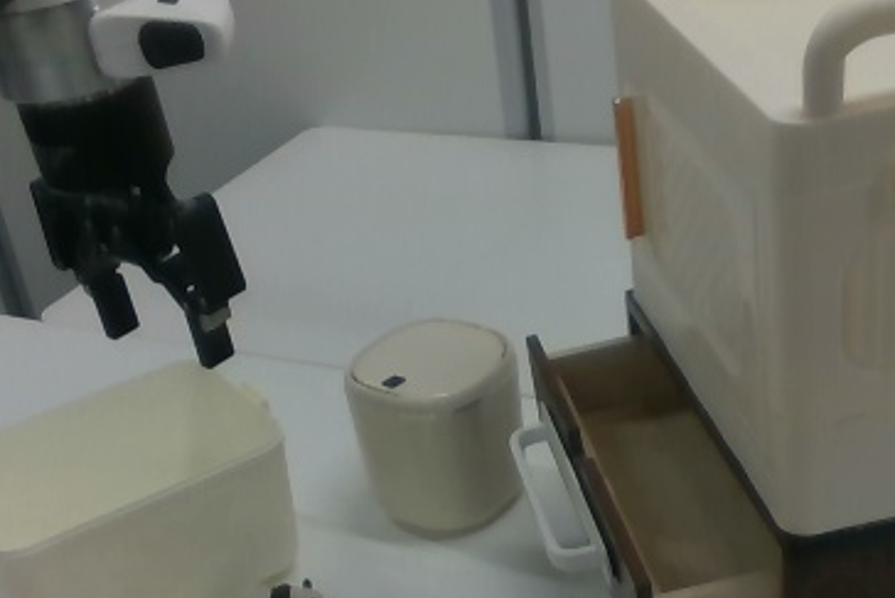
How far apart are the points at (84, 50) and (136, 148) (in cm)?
6.2
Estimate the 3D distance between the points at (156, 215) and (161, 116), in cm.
5.5
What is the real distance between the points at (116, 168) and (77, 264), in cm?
12.1
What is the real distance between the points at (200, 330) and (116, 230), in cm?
7.3
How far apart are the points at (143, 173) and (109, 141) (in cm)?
2.6
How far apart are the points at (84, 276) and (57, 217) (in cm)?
3.8
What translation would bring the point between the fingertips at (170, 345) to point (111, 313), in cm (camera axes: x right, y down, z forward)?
-4.0, -2.1, 1.5
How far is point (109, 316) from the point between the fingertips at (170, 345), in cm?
4.7
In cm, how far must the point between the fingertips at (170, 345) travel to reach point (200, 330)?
5.6
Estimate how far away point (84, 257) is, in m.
0.883
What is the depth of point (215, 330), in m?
0.858
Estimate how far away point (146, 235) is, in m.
0.838
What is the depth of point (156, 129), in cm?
82.2
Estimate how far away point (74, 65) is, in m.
0.772
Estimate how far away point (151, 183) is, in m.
0.824
